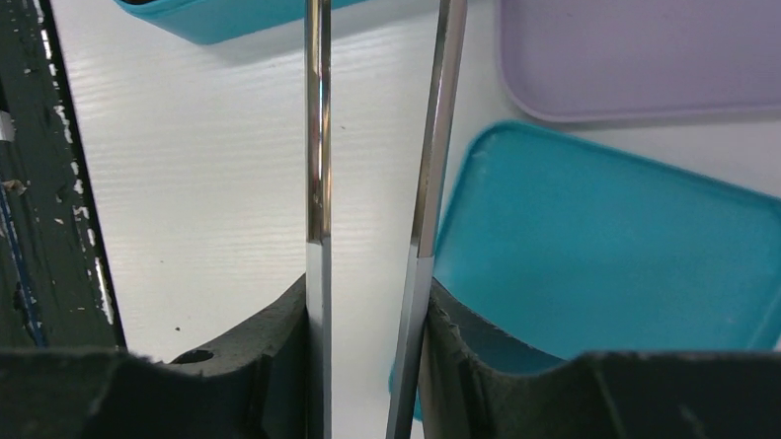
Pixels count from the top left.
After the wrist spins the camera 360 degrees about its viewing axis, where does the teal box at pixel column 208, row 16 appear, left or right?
left
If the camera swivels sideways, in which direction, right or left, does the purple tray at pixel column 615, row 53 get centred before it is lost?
right
